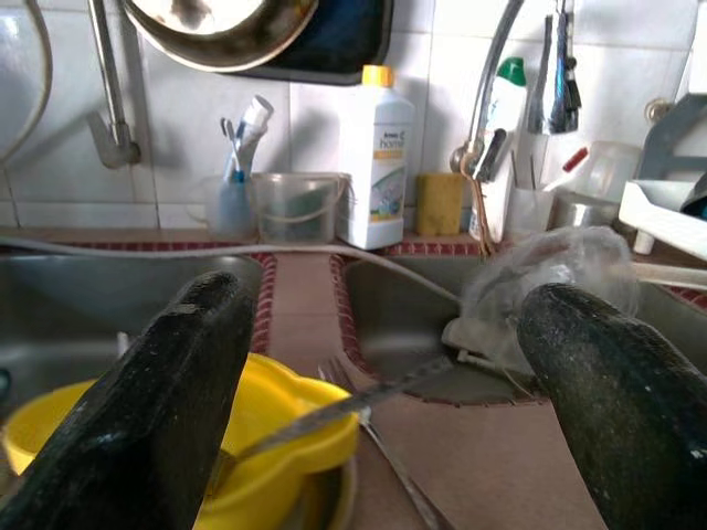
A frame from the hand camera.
Query: Along the viewing direction, how far away is the point at [140, 203]?
Result: 63.1 cm.
Query: camera distance: the point at [117, 84] less than the bowl seen at [277, 426]?
Result: No.
Query: The point at [304, 427] closer than the point at [496, 488]?
Result: Yes.
Query: What is the Euclidean distance between the point at [496, 488] and the bowl seen at [277, 426]?
Result: 12.5 cm.
Query: distance from camera to the point at [462, 335]?
Result: 58.6 cm.
